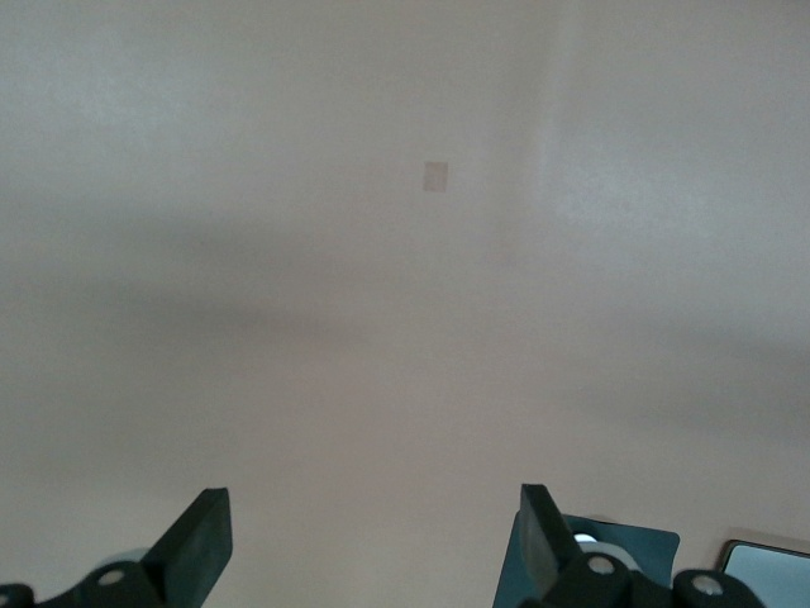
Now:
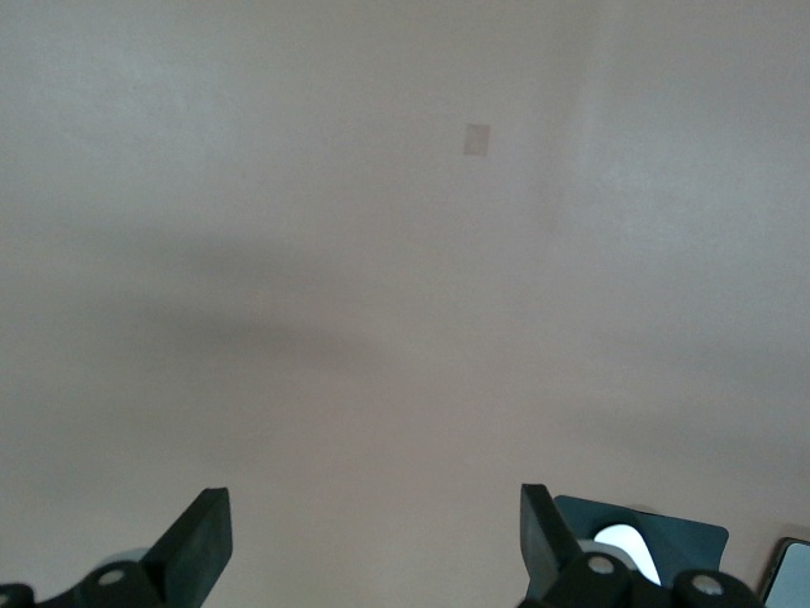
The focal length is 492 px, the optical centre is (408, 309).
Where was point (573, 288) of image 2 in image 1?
[531, 315]
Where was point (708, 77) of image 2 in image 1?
[652, 117]
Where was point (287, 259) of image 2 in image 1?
[256, 292]
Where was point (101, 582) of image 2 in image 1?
on the gripper
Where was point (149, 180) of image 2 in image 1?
[117, 218]
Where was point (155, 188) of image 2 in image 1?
[122, 226]
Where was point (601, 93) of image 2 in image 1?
[553, 131]
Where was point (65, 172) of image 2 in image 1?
[31, 212]
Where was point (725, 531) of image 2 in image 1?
[677, 536]
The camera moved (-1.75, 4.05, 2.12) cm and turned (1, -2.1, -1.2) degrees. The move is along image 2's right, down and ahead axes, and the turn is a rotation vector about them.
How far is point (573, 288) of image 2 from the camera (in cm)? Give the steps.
Same point in image 1: (531, 315)
Lens distortion: small
Corrected for the turn = (531, 315) rotated by (-1, 2.1, 1.2) degrees = (550, 326)
Parallax in y = 326 - 288 = 38 px
Pixels from centre = 326 - 309 = 17 px
Depth = (focal length * move down - pixels from centre * move ahead) / parallax = (492 * 4.05 - 17 * 2.12) / 38 = (1992.6 - 36.04) / 38 = 1956.56 / 38 = 51.5 cm
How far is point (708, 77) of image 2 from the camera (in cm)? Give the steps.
Same point in image 1: (652, 117)
Lens distortion: small
Corrected for the turn = (652, 117) rotated by (-1, 2.1, 1.2) degrees = (677, 129)
Parallax in y = 129 - 77 = 52 px
Pixels from centre = 129 - 309 = -180 px
Depth = (focal length * move down - pixels from centre * move ahead) / parallax = (492 * 4.05 - (-180) * 2.12) / 52 = (1992.6 - (-381.6)) / 52 = 2374.2 / 52 = 45.7 cm
